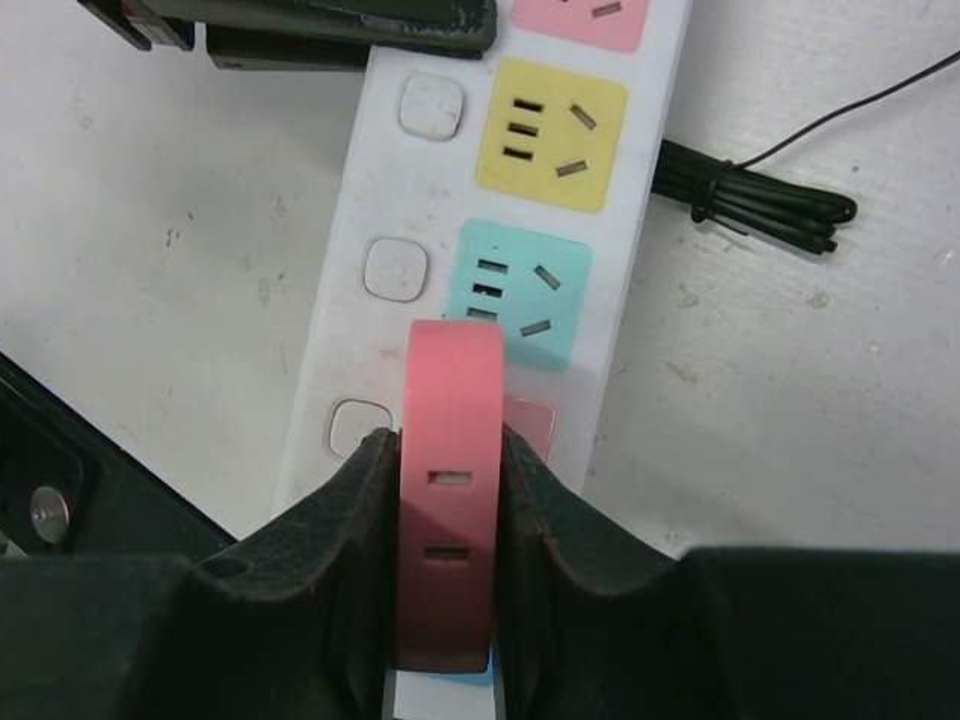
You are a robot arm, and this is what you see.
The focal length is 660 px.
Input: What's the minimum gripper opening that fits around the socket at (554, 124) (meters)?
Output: 0.033 m
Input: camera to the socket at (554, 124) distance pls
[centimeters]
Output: 16.5 cm
